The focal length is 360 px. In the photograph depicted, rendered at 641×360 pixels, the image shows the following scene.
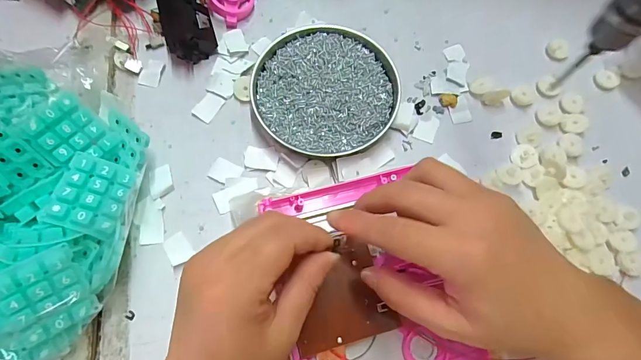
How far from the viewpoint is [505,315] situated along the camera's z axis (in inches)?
6.98

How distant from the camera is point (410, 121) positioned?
35.1cm

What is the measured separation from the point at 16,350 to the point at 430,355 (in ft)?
0.920

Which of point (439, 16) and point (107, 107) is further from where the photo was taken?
point (439, 16)

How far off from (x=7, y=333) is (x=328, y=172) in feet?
0.831

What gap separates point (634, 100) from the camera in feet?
1.222

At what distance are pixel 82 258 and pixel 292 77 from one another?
23.2 cm

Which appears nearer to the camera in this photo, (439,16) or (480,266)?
(480,266)

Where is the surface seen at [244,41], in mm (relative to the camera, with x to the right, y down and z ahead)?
(-79, -144, 376)

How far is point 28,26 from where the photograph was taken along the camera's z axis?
36.0 centimetres

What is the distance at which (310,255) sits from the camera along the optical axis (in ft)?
0.711

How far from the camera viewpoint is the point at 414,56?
1.246ft

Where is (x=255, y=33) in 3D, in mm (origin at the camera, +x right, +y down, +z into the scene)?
(-68, -155, 382)

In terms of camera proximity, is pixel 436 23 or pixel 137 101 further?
pixel 436 23

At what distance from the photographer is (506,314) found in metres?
0.177

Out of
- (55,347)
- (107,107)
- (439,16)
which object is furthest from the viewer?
(439,16)

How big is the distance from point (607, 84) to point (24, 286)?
531mm

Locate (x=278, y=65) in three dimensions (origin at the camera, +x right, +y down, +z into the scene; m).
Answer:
(-0.041, -0.110, 0.349)

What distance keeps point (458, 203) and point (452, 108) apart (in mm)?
191

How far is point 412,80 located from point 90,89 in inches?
11.92

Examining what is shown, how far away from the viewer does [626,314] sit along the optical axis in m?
0.193

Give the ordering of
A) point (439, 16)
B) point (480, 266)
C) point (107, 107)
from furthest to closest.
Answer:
point (439, 16) → point (107, 107) → point (480, 266)

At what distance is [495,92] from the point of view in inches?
13.89
